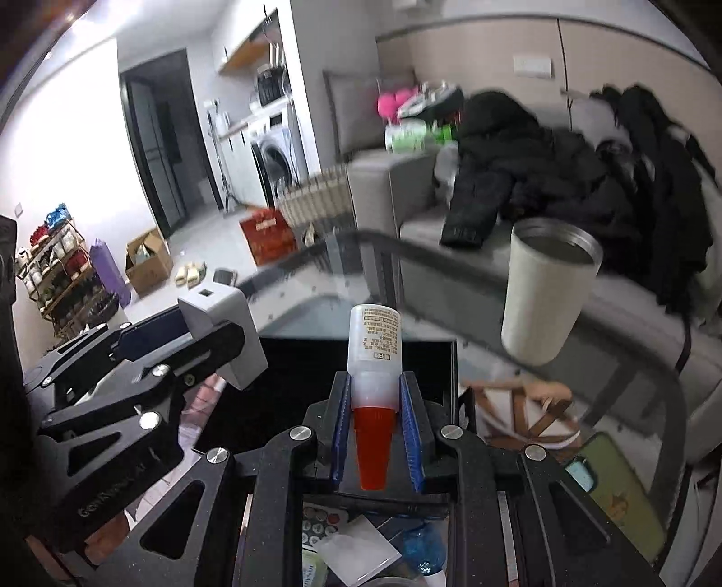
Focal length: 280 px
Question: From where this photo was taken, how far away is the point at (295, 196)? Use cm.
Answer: 100.9 centimetres

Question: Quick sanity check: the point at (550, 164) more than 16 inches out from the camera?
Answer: yes

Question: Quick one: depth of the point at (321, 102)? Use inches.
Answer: 40.9 inches

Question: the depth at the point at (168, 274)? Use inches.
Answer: 64.5 inches

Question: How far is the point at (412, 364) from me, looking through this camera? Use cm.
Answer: 21.1 centimetres

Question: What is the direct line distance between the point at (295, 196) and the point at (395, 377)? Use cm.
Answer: 106.8 centimetres

